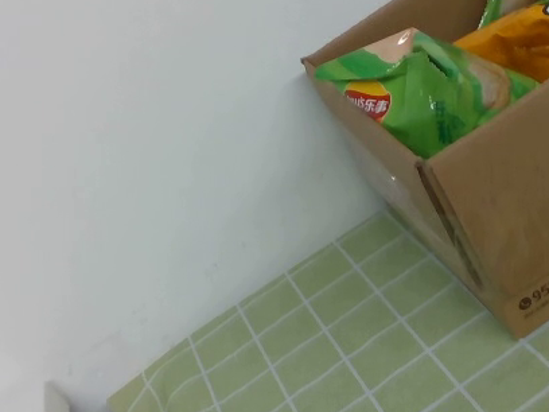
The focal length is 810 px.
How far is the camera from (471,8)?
2.041ft

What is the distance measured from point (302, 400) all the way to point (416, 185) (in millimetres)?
194

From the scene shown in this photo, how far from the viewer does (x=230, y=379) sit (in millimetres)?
627

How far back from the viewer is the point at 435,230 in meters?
0.51

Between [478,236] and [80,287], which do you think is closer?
[478,236]

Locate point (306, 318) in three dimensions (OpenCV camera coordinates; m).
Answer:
(0.025, 0.089, 0.637)

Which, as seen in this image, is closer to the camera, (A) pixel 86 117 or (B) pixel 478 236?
(B) pixel 478 236

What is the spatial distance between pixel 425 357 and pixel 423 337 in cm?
1.9

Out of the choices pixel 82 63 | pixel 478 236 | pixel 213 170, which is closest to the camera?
pixel 478 236

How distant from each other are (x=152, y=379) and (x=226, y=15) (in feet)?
1.00

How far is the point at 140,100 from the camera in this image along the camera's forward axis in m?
0.60

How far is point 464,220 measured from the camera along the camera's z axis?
0.45m

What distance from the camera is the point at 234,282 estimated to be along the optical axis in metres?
0.70

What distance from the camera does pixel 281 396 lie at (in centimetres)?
58.3

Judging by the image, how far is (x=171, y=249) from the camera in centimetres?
66.6

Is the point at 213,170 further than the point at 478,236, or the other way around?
the point at 213,170

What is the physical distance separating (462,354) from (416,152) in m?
0.14

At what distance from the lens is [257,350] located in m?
0.64

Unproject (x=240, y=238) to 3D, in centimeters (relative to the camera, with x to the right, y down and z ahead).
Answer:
(-2.9, 2.8, 67.9)

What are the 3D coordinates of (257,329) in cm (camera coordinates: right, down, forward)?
(-1.4, 10.0, 65.8)

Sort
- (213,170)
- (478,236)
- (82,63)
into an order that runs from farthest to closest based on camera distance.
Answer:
(213,170), (82,63), (478,236)

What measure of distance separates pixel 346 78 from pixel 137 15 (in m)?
0.16

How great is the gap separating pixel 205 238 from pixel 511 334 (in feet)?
0.87
